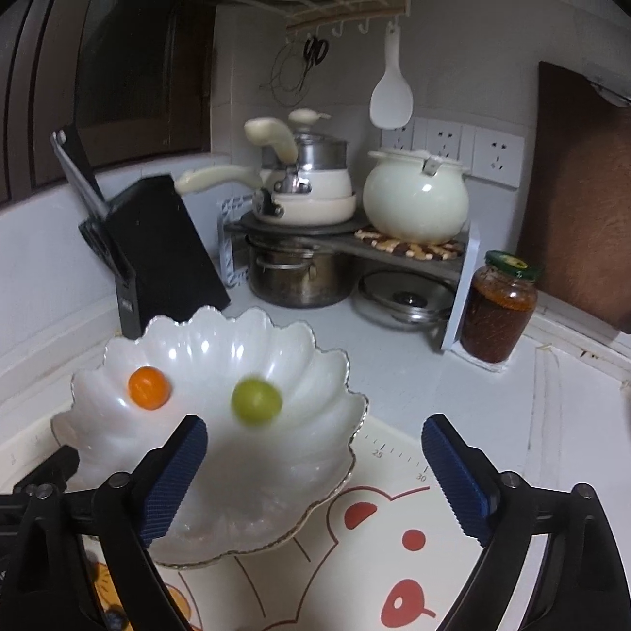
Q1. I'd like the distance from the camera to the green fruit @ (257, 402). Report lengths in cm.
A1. 26.8 cm or so.

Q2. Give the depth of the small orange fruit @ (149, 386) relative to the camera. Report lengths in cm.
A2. About 27.9 cm from the camera.

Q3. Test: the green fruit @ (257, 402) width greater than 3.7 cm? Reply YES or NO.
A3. YES.

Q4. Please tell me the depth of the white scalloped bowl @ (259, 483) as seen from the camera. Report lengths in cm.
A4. Roughly 23.2 cm.

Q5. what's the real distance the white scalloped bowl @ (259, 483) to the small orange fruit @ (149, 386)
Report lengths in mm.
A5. My estimate is 154 mm.

